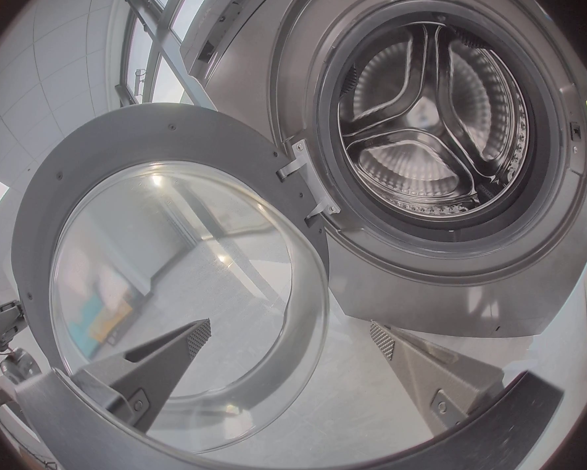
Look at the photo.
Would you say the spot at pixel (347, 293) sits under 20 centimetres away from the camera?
No

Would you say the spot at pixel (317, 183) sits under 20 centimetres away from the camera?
No

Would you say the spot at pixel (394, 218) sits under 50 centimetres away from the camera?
Yes

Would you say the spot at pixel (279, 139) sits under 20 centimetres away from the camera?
No

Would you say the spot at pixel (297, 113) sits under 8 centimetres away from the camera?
No

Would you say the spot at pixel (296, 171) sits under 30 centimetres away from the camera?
Yes

